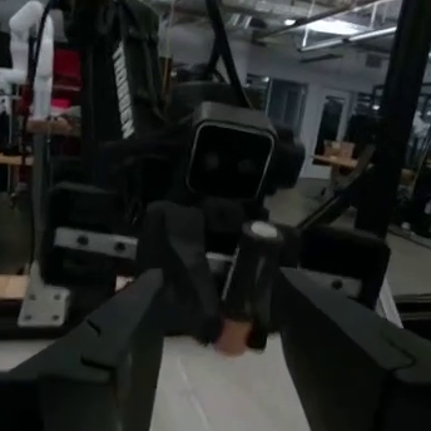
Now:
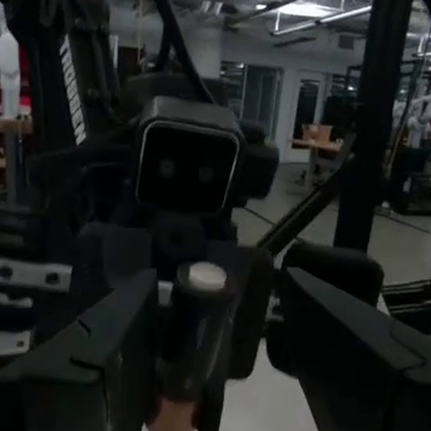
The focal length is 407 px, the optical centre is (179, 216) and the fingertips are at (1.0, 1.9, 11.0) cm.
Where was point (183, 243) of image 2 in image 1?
[227, 221]
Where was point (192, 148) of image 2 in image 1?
[235, 144]
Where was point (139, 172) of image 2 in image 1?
[191, 162]
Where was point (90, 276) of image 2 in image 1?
[155, 244]
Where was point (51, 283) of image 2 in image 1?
[119, 251]
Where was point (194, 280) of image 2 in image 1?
[255, 229]
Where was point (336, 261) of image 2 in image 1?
[349, 237]
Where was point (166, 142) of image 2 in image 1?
[213, 139]
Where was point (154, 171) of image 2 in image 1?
[201, 162]
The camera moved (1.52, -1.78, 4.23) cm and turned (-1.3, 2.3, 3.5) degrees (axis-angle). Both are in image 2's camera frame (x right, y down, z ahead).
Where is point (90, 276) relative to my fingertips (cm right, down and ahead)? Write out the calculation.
In image 1: (155, 244)
Lens distortion: small
With the camera's turn undone = (155, 244) rotated by (1.3, -2.3, -3.5) degrees = (140, 237)
Disparity in x = 140 − 90 = 50 px
Pixels from centre = 140 − 179 = -39 px
Depth = (focal length × move right − pixels from centre × move ahead) / disparity = (407 × 1.52 − (-39) × 4.23) / 50 = (618.64 − (-164.97)) / 50 = 783.61 / 50 = 15.7 cm
Right of the camera = (x − centre x) × depth / focal length = (90 − 179) × 15.7 / 407 = -3.4 cm
Down from the camera = (y − centre y) × depth / focal length = (276 − 216) × 15.7 / 407 = 2.3 cm
From the fingertips = (right, down, depth) − fingertips = (-3.4, 2.3, 15.7) − (1.0, 1.9, 11.0) = (-4.4, 0.4, 4.7) cm
Between the fingers? no
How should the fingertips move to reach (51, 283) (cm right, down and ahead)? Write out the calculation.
In image 1: (119, 251)
Lens distortion: small
With the camera's turn undone = (119, 251) rotated by (1.3, -2.3, -3.5) degrees = (104, 246)
Disparity in x = 104 − 51 = 53 px
Pixels from centre = 104 − 179 = -75 px
Depth = (focal length × move right − pixels from centre × move ahead) / disparity = (407 × 1.52 − (-75) × 4.23) / 53 = (618.64 − (-317.25)) / 53 = 935.89 / 53 = 17.7 cm
Right of the camera = (x − centre x) × depth / focal length = (51 − 179) × 17.7 / 407 = -5.6 cm
Down from the camera = (y − centre y) × depth / focal length = (283 − 216) × 17.7 / 407 = 2.9 cm
From the fingertips = (right, down, depth) − fingertips = (-5.6, 2.9, 17.7) − (1.0, 1.9, 11.0) = (-6.6, 1.0, 6.7) cm
Between the fingers? no
